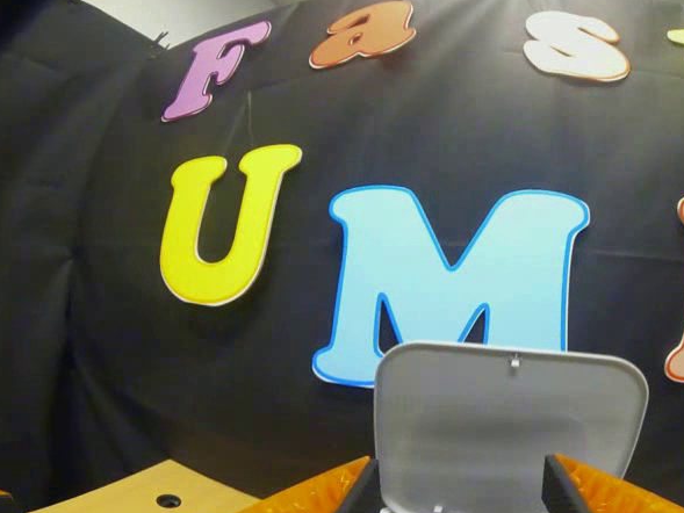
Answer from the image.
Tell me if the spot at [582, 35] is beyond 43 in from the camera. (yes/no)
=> no
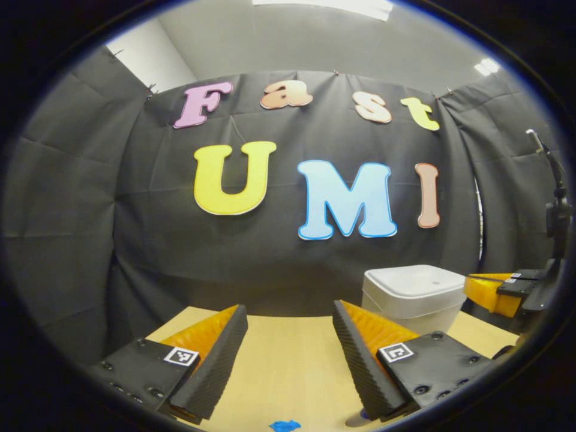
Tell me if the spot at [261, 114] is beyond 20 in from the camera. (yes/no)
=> yes
